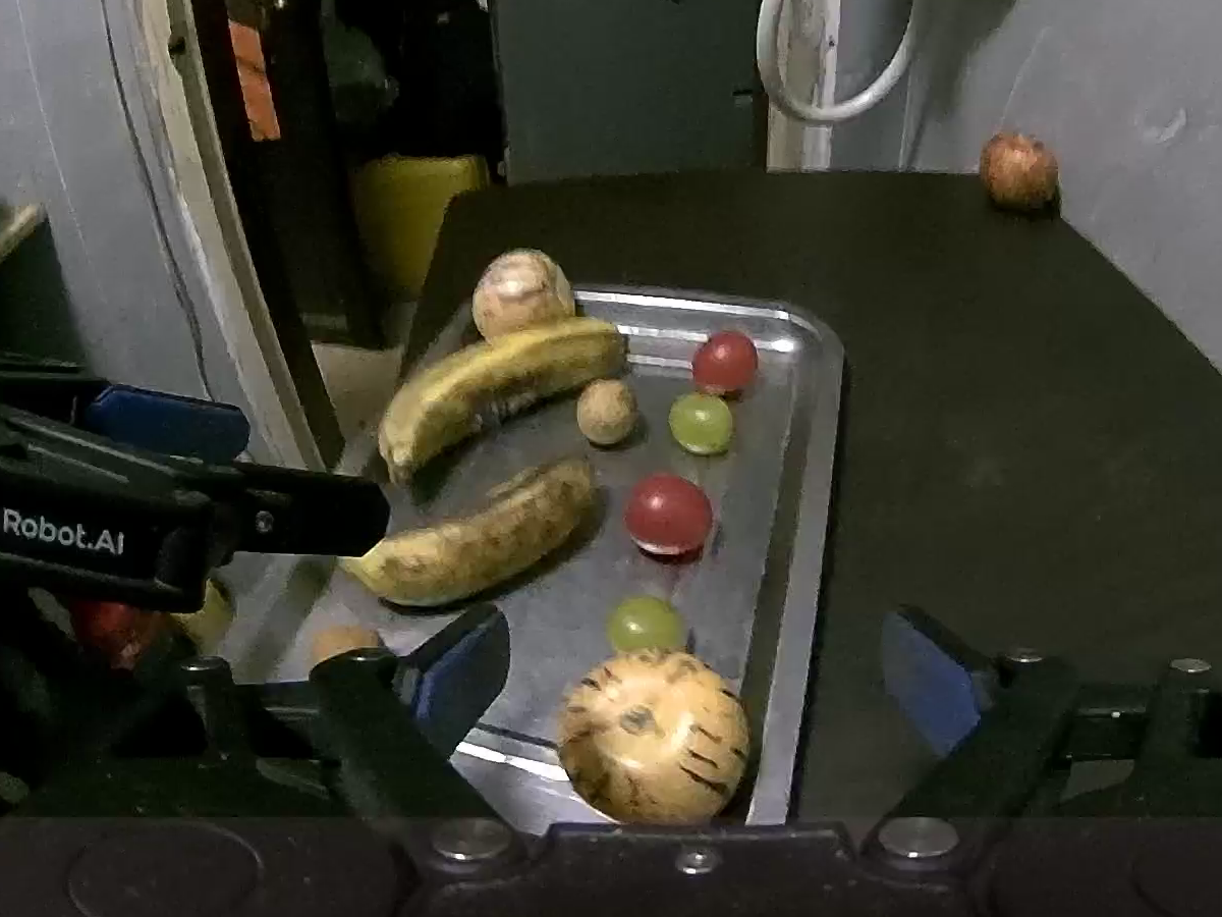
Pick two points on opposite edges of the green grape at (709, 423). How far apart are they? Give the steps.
Actual size ≈ 2.8 cm
Opposite edges: (669, 423), (732, 423)
Apparent size = 732 - 669 = 63 px
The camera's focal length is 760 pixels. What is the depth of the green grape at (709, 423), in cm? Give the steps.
Distance = focal length * actual size / apparent size = 760 * 2.8 / 63 = 33.8 cm
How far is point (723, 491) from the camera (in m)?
0.322
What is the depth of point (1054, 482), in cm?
32.7
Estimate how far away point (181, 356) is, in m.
0.853
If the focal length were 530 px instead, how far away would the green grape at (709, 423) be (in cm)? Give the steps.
Distance = focal length * actual size / apparent size = 530 * 2.8 / 63 = 23.6 cm
